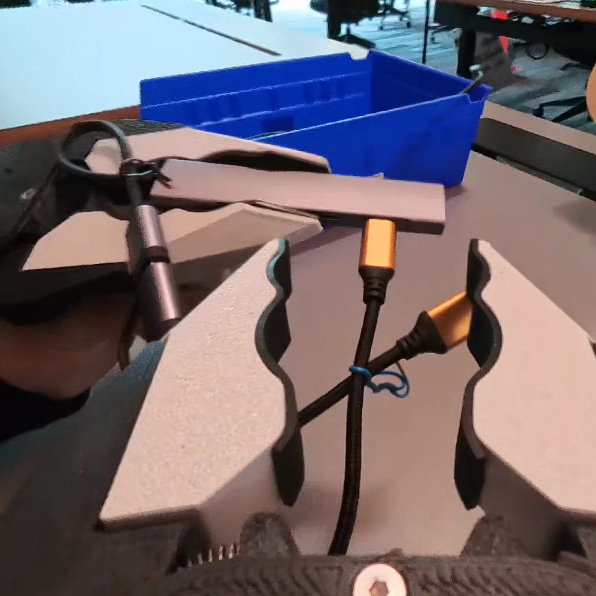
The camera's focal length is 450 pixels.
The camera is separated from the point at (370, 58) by 21.6 inches.
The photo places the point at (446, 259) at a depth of 14.5 inches.
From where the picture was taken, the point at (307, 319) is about 13.1 inches away.
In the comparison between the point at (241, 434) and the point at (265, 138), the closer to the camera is the point at (241, 434).
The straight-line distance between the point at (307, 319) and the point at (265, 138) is 5.4 inches.
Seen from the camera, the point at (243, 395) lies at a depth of 3.2 inches.
